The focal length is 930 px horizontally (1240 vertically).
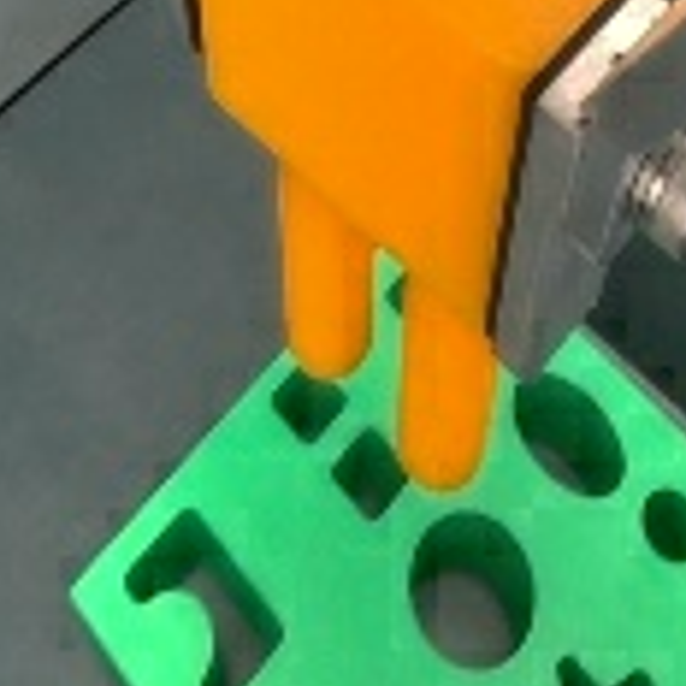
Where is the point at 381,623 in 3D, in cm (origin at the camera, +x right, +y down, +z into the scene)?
(1.6, 8.6, 38.0)

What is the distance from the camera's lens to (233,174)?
1.759ft

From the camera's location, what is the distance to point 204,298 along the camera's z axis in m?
0.502

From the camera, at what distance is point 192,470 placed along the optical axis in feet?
1.329

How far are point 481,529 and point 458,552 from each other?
25 millimetres

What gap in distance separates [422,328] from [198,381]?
326 mm

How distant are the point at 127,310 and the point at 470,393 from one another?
0.352m

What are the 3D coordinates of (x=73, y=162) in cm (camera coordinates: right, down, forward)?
(-15.8, -8.0, 53.8)

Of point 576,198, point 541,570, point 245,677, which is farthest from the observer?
point 245,677

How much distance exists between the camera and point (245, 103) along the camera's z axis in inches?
6.18

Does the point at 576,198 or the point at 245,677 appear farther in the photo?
the point at 245,677

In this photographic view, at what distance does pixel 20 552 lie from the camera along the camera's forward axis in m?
0.440

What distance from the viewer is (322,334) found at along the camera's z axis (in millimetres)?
199

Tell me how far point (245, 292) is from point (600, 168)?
0.401m

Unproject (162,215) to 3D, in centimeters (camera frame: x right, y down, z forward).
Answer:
(-10.3, -5.4, 52.3)

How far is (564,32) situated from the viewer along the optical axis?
115 mm

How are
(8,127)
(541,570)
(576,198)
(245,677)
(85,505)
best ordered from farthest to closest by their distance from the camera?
(8,127) → (85,505) → (245,677) → (541,570) → (576,198)

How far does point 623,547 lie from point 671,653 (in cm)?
3.7

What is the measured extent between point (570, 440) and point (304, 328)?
28.6cm

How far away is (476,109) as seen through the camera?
0.119 m

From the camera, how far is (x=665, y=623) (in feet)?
1.262

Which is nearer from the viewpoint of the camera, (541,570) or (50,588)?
(541,570)

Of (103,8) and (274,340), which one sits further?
(103,8)
